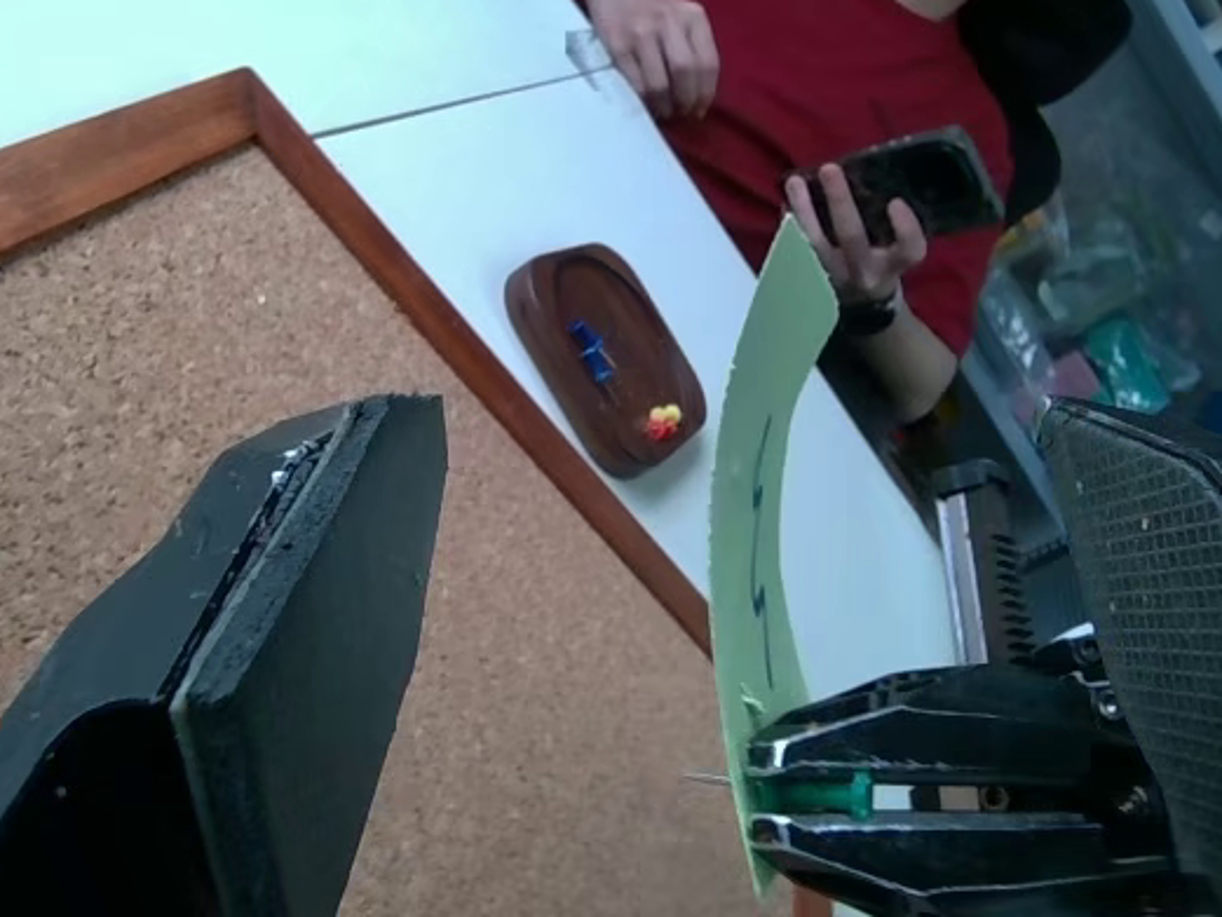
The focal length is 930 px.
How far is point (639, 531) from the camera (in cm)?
30.5
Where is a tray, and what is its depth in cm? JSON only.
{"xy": [559, 296], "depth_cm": 34.9}
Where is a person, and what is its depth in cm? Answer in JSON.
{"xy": [826, 3], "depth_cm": 84.1}
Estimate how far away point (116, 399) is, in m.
0.178
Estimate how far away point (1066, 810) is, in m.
0.119
